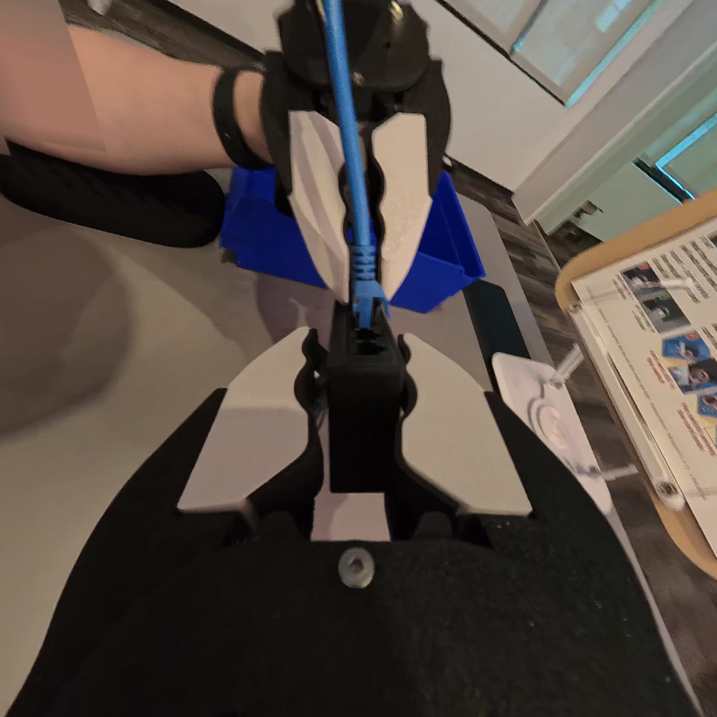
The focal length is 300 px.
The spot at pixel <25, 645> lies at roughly 16.4 cm from the camera.
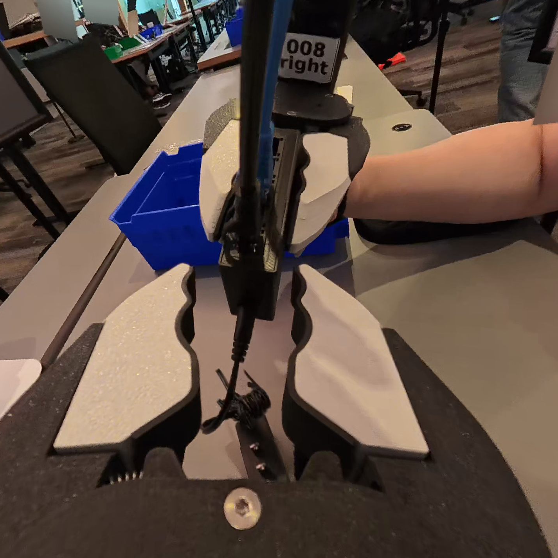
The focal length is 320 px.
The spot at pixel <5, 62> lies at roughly 69.8 cm from the camera.
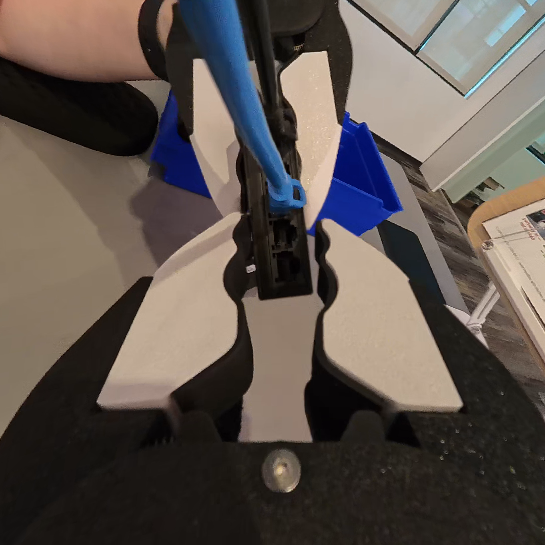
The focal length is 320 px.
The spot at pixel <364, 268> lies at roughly 9.6 cm from the camera.
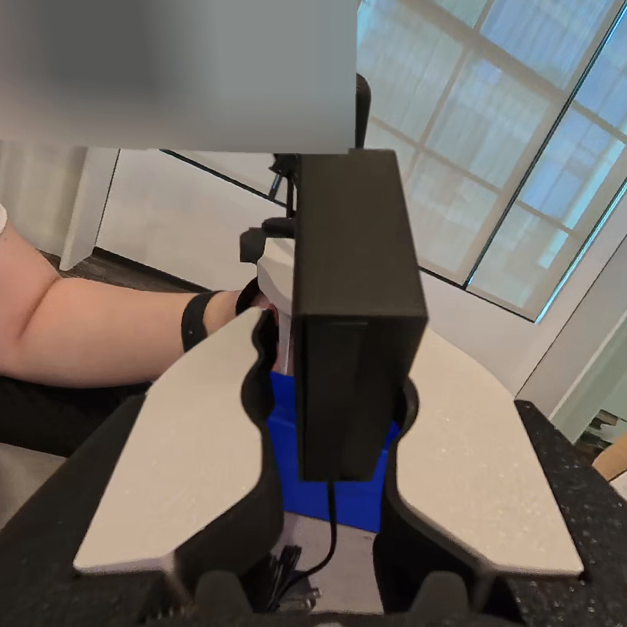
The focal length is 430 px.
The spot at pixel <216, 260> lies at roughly 291.9 cm from the camera.
